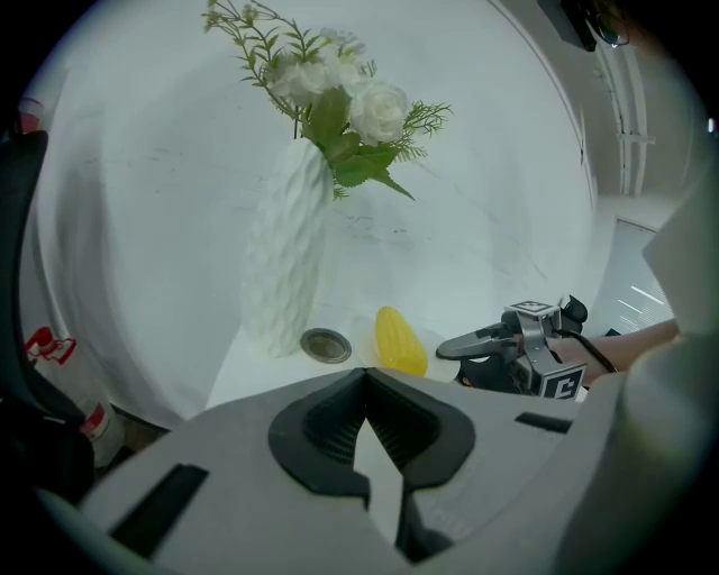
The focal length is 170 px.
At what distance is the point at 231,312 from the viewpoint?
0.270 m

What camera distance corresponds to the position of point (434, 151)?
26.2cm

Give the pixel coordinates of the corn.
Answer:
(399, 341)

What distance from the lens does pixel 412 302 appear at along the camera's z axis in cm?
38.1

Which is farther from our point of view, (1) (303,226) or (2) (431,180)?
(2) (431,180)

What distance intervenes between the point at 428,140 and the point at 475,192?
16.6cm

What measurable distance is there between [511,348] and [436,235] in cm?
25.3

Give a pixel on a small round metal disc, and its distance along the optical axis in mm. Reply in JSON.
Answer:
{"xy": [327, 344], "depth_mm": 232}

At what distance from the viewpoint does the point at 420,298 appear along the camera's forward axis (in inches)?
15.09

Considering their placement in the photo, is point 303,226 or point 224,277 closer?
point 303,226

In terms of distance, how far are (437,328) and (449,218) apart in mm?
268

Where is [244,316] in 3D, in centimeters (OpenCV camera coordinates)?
(-11.7, 2.9, 14.9)

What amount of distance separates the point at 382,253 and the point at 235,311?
298 millimetres

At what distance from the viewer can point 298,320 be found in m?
0.162

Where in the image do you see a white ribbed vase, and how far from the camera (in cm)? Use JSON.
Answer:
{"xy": [281, 252], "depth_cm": 12.2}

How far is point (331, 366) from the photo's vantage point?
0.642 feet

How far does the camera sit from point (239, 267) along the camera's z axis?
9.76 inches

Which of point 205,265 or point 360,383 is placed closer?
point 360,383

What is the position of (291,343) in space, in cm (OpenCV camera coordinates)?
(-7.6, 6.1, 17.2)

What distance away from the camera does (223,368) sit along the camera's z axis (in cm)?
13.2
